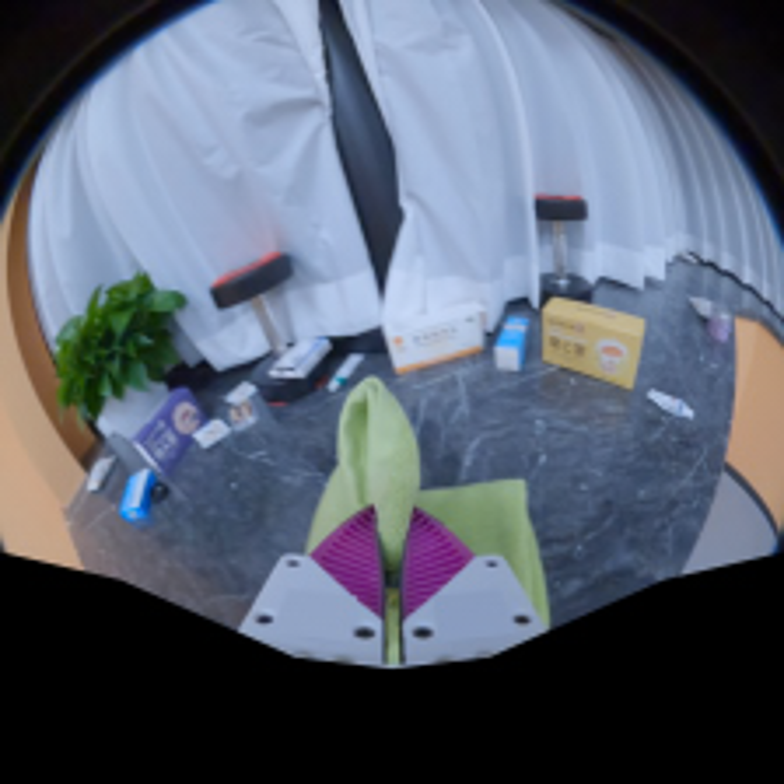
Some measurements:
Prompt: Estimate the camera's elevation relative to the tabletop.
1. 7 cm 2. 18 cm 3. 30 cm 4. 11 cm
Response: 3. 30 cm

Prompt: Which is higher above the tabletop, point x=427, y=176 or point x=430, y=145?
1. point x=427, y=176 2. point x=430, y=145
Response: 2. point x=430, y=145

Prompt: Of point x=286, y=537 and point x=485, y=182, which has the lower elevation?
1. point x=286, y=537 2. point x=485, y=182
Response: 1. point x=286, y=537

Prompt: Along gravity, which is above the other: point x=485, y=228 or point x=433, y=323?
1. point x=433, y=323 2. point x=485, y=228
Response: 2. point x=485, y=228

